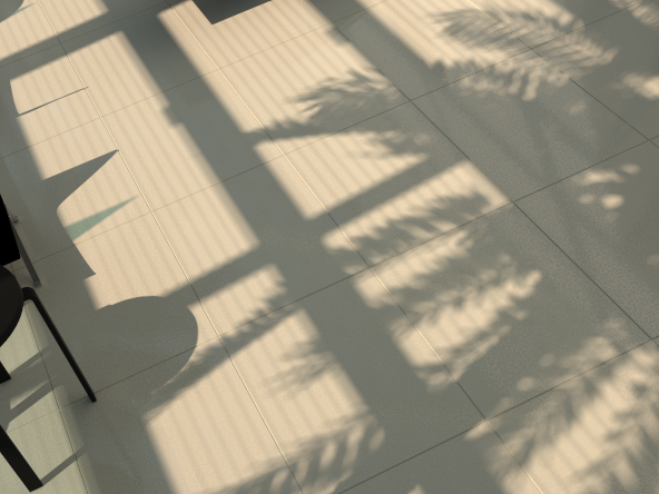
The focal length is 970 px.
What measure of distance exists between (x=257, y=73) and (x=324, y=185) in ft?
4.27

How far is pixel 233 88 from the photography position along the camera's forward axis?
20.7ft

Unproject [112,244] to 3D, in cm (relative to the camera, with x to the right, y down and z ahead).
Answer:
(-118, -1, 535)

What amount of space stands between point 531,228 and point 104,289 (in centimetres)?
221

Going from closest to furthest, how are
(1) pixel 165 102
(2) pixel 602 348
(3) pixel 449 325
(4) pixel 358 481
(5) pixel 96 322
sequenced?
(4) pixel 358 481
(2) pixel 602 348
(3) pixel 449 325
(5) pixel 96 322
(1) pixel 165 102

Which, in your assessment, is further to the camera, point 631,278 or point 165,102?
point 165,102

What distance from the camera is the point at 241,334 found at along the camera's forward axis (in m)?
4.66

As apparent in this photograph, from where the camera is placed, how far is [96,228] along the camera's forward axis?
548 centimetres

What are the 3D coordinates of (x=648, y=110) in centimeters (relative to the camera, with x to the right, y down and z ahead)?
(172, -72, 534)

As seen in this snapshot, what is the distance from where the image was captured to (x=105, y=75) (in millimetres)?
6713

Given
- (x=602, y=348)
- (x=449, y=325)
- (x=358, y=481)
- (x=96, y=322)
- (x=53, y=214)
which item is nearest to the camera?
(x=358, y=481)

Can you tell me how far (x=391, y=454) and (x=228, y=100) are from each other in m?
2.97

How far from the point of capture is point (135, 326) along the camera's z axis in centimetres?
484

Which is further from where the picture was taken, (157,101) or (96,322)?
(157,101)

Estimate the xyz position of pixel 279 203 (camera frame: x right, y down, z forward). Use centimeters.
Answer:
(-27, -23, 535)

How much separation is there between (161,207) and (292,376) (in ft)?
5.20

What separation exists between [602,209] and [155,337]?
2292mm

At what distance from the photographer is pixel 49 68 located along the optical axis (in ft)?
22.7

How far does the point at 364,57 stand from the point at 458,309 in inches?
91.4

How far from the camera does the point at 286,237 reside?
5124 millimetres

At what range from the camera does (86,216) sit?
559 cm

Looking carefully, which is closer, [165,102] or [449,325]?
[449,325]

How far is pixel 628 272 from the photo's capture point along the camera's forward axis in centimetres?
449
